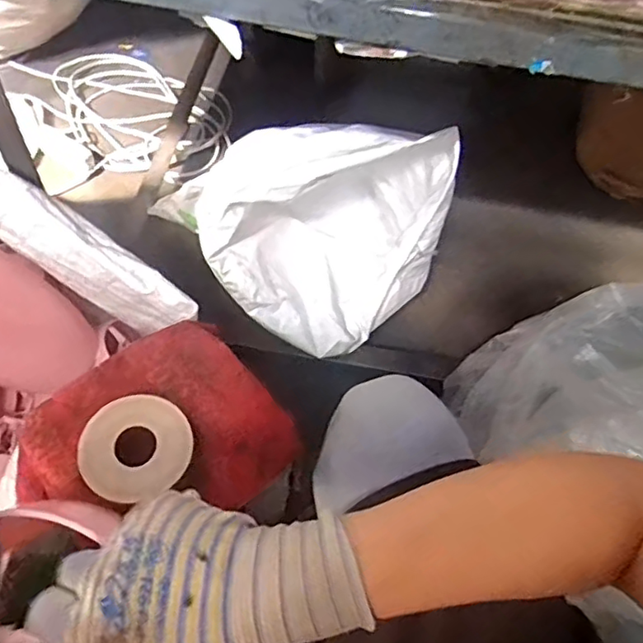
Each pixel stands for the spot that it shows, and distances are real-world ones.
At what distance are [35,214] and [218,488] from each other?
351 millimetres

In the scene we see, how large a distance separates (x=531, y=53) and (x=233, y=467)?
43.5 cm

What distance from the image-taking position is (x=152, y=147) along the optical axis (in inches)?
50.91

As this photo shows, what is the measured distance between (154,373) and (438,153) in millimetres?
558

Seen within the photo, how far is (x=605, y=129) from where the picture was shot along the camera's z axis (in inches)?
49.57

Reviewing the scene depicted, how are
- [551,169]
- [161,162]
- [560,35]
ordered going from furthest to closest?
[551,169] > [161,162] > [560,35]

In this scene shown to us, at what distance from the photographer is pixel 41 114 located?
131.2 cm

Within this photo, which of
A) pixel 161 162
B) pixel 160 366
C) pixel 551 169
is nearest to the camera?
pixel 160 366

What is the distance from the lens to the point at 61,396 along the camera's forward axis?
572 mm

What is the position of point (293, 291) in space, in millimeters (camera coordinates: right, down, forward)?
(-46, -47, 935)

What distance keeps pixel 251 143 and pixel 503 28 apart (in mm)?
495

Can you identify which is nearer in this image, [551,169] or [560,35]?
[560,35]

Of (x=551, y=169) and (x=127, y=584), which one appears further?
(x=551, y=169)

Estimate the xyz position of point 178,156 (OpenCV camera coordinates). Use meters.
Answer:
(-0.317, -0.365, 1.305)

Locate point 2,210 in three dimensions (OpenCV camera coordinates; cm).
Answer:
(-33.9, -11.8, 62.0)

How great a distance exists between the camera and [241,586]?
27.8 centimetres

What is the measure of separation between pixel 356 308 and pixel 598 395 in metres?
0.389

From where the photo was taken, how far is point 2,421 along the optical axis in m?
0.735

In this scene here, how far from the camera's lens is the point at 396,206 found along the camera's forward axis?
1039 millimetres

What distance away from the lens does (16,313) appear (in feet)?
2.121

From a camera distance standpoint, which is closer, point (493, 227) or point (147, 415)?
point (147, 415)

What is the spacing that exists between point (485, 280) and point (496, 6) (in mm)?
752

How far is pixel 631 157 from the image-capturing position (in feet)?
4.110
